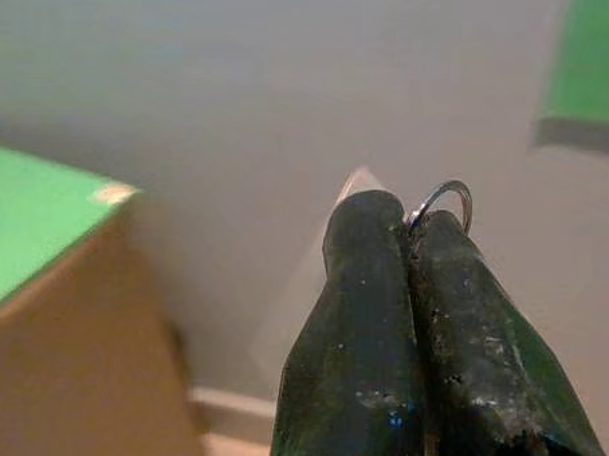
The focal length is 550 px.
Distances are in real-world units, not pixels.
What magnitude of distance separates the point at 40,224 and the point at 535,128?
391 mm

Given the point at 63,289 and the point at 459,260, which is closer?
the point at 459,260

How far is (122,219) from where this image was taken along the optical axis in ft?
1.459

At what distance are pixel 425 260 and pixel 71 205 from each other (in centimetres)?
42.2

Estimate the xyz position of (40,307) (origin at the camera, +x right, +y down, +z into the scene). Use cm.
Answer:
(-17.8, 5.4, 38.8)

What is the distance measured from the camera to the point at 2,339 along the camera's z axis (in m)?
0.367

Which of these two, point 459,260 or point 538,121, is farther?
point 538,121

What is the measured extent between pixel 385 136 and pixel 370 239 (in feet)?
1.305

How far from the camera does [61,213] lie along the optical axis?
439mm

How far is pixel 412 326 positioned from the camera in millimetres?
65

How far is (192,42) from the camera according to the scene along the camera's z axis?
46.8 centimetres

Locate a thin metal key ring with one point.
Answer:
[451, 196]

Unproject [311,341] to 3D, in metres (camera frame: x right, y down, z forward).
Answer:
(0.001, 0.013, 0.064)

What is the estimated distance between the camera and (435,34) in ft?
1.322

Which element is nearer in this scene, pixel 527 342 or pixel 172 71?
pixel 527 342

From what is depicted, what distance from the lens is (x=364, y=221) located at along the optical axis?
0.276 ft

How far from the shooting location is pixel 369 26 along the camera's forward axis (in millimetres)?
416
